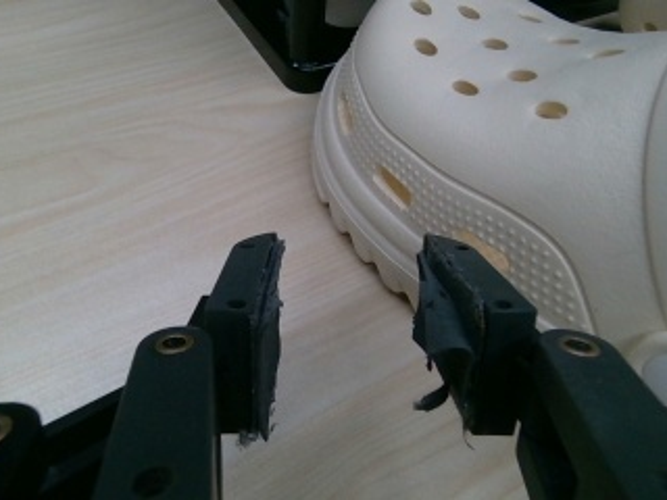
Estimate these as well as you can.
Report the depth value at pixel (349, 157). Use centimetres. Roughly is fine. It's roughly 18cm from the lens.
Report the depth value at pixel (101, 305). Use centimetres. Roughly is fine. Close to 16cm.
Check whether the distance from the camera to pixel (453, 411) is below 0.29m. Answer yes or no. yes
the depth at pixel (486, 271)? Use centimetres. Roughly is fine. About 9cm.
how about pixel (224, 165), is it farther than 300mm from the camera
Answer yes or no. no
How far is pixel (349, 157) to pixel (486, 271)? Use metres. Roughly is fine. The distance is about 0.10m.
